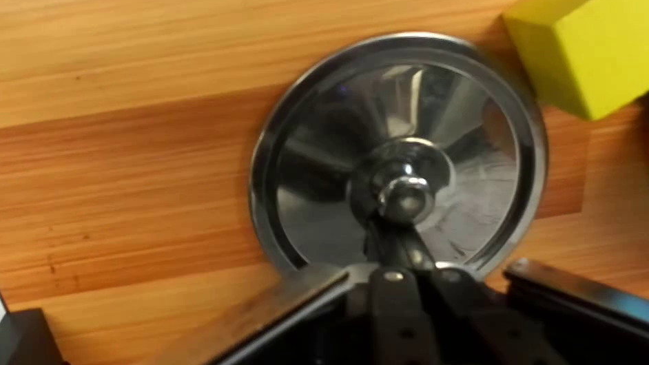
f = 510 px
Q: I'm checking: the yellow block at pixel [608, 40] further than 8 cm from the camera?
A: yes
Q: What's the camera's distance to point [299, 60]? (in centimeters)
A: 14.5 cm
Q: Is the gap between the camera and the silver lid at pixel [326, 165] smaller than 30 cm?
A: yes
